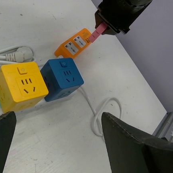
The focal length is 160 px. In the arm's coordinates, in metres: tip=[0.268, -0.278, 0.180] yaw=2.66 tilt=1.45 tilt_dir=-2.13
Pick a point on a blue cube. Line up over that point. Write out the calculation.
Blue cube: at (61, 78)
Spot straight below the gripper: (10, 149)
Offset right in the picture ≈ 0.042 m
Offset up in the picture ≈ 0.107 m
Picture right, in the arm's axes = (cos(yaw), sin(yaw)) = (cos(2.66), sin(2.66)) = (-0.886, 0.463)
Picture up, in the arm's axes = (-sin(yaw), cos(yaw)) = (-0.463, -0.886)
Move = offset right · picture right + offset up · picture up = 0.042 · (-0.886, 0.463) + 0.107 · (-0.463, -0.886) = (-0.087, -0.075) m
New position = tip + move = (0.268, -0.278) + (-0.087, -0.075) = (0.181, -0.353) m
Length of the move = √((-0.087)² + (-0.075)²) = 0.115 m
Lined up before the move (within 0.02 m)? 0.115 ≥ 0.02, so no
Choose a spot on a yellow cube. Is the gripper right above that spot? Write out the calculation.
Yellow cube: at (20, 86)
Spot straight below the gripper: (10, 149)
Offset right in the picture ≈ -0.024 m (measured parallel to the ground, though from here the point appears right of the landing spot)
Offset up in the picture ≈ 0.067 m
Picture right, in the arm's axes = (cos(yaw), sin(yaw)) = (cos(2.66), sin(2.66)) = (-0.886, 0.463)
Picture up, in the arm's axes = (-sin(yaw), cos(yaw)) = (-0.463, -0.886)
Move = offset right · picture right + offset up · picture up = -0.024 · (-0.886, 0.463) + 0.067 · (-0.463, -0.886) = (-0.010, -0.070) m
New position = tip + move = (0.268, -0.278) + (-0.010, -0.070) = (0.258, -0.348) m
Length of the move = √((-0.010)² + (-0.070)²) = 0.071 m
Lined up (within 0.02 m)? 0.071 ≥ 0.02, so no
